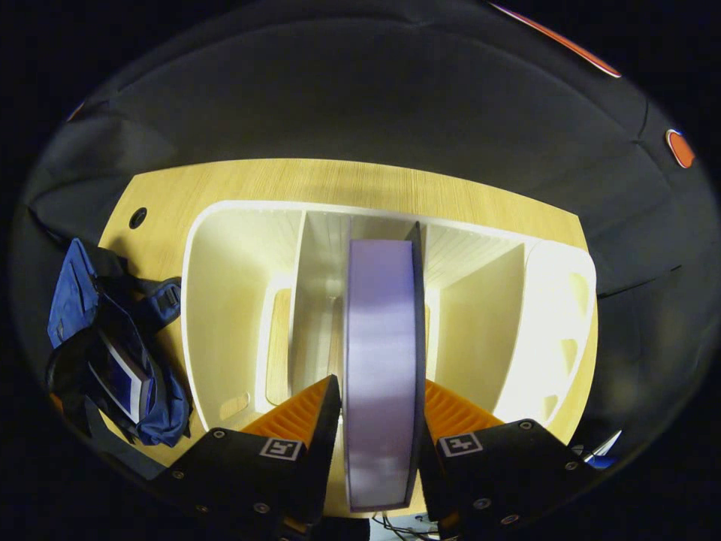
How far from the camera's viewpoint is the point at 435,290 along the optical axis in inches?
11.69

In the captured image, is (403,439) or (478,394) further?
(478,394)

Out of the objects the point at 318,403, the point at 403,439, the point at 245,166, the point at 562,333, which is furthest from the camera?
the point at 245,166

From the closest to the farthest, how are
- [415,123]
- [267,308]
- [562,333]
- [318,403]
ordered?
[318,403] → [562,333] → [415,123] → [267,308]

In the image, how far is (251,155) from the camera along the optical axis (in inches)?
14.12

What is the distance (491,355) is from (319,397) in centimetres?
14.1

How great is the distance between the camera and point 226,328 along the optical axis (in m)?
0.213

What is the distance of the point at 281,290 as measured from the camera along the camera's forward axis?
0.311 metres

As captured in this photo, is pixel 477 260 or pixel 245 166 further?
pixel 245 166

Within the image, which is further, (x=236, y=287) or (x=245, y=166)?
(x=245, y=166)

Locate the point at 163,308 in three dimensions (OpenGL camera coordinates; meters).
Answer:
(-0.301, -0.063, -0.269)

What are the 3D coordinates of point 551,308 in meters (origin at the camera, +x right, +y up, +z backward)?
(0.155, -0.034, -0.147)

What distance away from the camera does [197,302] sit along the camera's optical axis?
161 mm

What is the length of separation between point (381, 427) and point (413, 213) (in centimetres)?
33.8

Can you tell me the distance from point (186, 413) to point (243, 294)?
25.7cm

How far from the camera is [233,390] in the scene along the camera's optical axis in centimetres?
21.6

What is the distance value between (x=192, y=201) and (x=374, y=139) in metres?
0.342

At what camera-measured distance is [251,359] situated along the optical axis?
10.92 inches

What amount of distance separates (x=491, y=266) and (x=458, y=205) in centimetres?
22.3

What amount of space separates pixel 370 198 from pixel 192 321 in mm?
311

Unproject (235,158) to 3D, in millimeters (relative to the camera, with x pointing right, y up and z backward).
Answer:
(-242, 247, -372)

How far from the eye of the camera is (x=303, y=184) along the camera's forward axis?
36.7 centimetres

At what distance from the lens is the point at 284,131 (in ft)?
0.914
